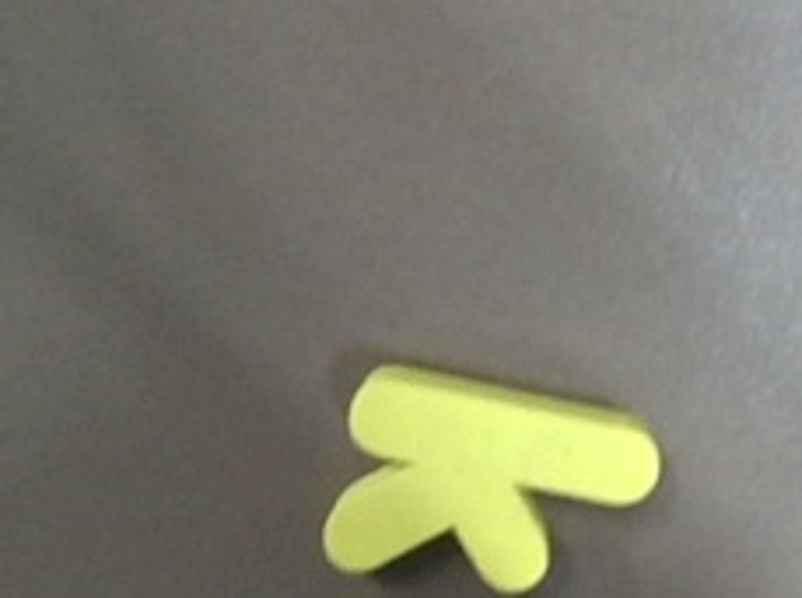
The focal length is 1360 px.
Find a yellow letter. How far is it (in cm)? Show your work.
Position in the image: (485, 466)
Opposite edges: (477, 573), (514, 388)
Size in the image = √((514 − 477)² + (573 − 388)²) = 189 px
Physical size ≈ 2.1 cm
Depth = focal length × physical size / size in the image = 1360 × 2.1 / 189 = 15.1 cm
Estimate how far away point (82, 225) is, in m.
0.15
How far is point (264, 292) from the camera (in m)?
0.15
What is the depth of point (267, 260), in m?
0.15
